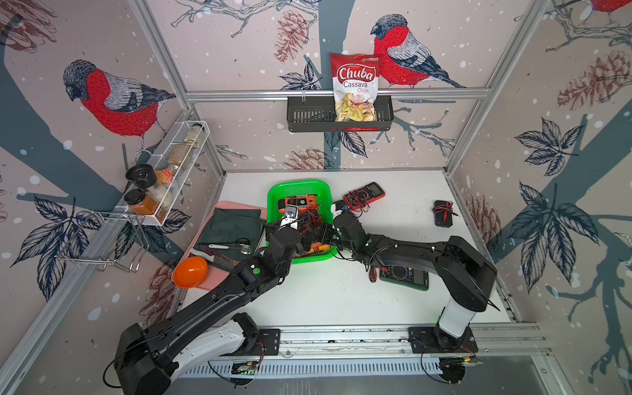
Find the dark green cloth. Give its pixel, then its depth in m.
(223, 224), 1.018 m
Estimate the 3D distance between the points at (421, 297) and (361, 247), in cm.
35.6
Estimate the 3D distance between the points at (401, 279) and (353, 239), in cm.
32.1
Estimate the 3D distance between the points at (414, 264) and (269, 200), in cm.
63.3
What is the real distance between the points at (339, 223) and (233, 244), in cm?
51.6
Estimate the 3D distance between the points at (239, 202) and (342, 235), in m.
0.626
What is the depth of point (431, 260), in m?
0.500
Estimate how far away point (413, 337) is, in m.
0.747
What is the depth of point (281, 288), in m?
0.857
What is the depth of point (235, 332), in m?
0.617
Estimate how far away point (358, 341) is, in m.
0.760
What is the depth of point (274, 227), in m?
0.690
